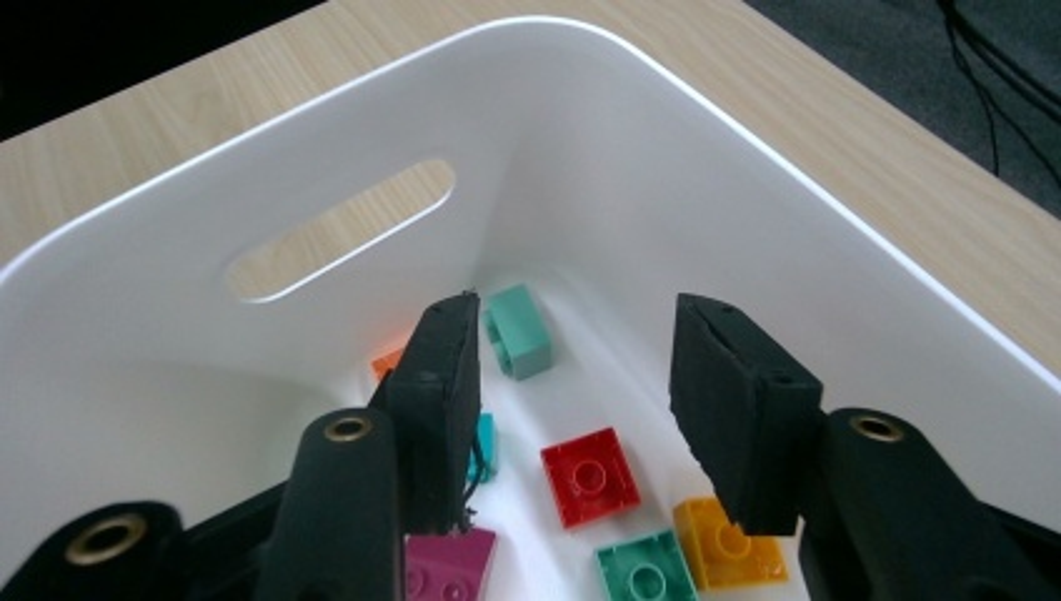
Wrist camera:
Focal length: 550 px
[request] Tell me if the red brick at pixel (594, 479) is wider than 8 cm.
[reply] no
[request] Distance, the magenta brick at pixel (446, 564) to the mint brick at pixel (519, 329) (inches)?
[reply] approx 3.8 in
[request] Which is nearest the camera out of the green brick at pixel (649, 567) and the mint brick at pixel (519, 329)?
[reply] The green brick, I think.
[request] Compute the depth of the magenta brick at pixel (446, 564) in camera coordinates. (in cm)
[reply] Close to 19.5 cm.
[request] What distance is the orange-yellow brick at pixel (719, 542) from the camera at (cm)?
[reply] Roughly 20.0 cm from the viewpoint.
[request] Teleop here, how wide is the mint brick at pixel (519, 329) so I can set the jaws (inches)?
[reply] I'd put it at 1.1 in.
